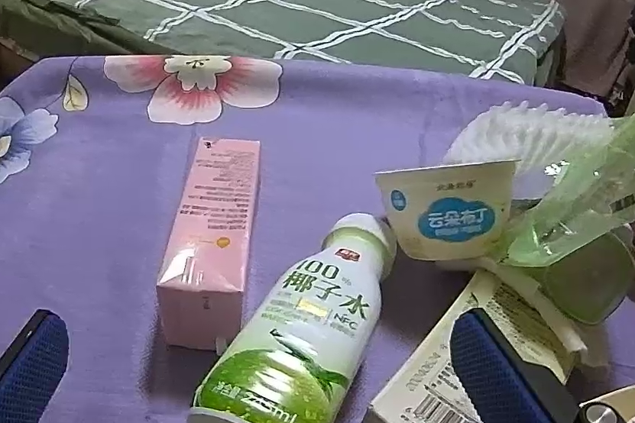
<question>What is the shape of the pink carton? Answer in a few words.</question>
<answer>A long rectangular box</answer>
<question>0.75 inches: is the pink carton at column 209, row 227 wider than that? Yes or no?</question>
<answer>Yes</answer>
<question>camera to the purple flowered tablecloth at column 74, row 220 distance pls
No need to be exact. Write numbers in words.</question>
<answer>Twelve inches</answer>
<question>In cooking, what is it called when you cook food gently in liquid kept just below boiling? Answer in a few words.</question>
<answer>Simmering</answer>
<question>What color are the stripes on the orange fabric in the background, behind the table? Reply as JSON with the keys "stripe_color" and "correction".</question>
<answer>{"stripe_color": "white", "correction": "The fabric in the background is green, not orange."}</answer>
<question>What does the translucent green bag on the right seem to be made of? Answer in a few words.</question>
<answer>Thin plastic</answer>
